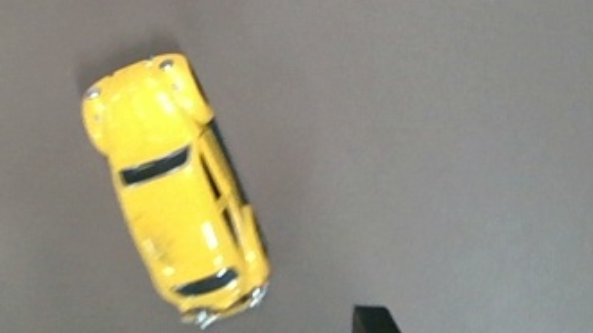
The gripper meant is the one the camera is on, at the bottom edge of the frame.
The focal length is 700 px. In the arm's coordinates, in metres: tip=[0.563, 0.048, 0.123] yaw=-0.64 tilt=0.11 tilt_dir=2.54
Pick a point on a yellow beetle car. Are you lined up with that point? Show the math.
Yellow beetle car: at (149, 117)
Spot straight below the gripper: (196, 195)
Gap right in the image: about -0.019 m
Gap up in the image: about 0.028 m
Image right, in the arm's axes = (cos(yaw), sin(yaw)) = (cos(-0.64), sin(-0.64)) = (0.802, -0.597)
Image up, in the arm's axes = (-sin(yaw), cos(yaw)) = (0.597, 0.802)
Move = gap right * image right + gap up * image up = -0.019 * (0.802, -0.597) + 0.028 * (0.597, 0.802) = (0.001, 0.034) m
New position = tip + move = (0.563, 0.048) + (0.001, 0.034) = (0.564, 0.082) m
Length of the move = sqrt(0.001^2 + 0.034^2) = 0.034 m
Lined up (within 0.02 m)? 0.034 >= 0.02, so no
